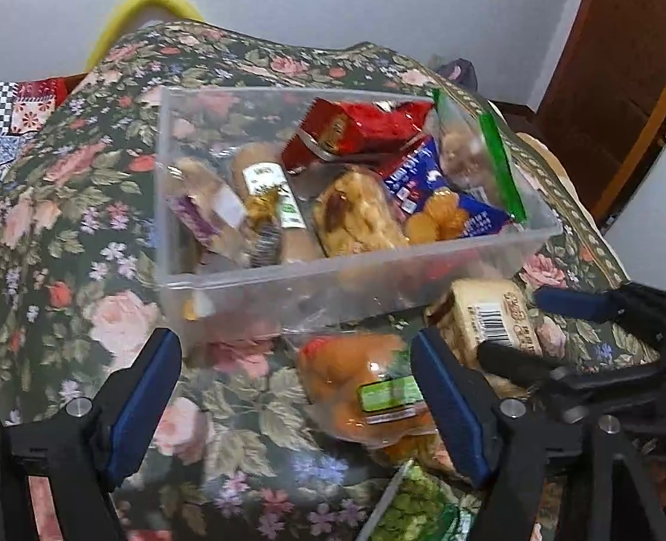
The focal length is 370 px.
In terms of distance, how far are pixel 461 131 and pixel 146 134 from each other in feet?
0.90

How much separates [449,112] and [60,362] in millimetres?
311

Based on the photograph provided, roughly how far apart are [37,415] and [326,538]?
0.17 metres

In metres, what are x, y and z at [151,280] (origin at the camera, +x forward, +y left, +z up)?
(0.212, 0.113, -0.008)

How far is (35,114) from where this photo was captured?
1.802 ft

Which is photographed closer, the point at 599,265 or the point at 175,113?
the point at 175,113

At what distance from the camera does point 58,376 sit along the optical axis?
0.16 metres

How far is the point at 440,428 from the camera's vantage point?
8.5 centimetres

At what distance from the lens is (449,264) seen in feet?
0.65

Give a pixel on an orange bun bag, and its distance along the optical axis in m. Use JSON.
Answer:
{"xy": [362, 388], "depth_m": 0.148}

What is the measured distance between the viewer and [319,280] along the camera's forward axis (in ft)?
0.54

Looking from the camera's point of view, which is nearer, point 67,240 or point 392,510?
point 392,510

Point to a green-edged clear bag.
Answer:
(476, 155)

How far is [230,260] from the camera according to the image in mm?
150

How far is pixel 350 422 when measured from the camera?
0.15 m

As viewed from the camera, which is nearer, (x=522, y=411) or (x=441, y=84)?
(x=522, y=411)

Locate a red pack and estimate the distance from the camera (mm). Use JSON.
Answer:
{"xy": [356, 127], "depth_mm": 232}

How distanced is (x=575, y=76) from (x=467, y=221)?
2130mm

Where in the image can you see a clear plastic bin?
(356, 269)

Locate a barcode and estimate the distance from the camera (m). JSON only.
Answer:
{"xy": [487, 317], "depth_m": 0.200}

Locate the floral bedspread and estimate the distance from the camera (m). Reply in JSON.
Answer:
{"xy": [57, 269], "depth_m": 0.192}

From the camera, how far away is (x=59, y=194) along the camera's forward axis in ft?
0.76

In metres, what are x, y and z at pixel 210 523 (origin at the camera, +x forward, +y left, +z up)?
(0.141, 0.055, -0.125)
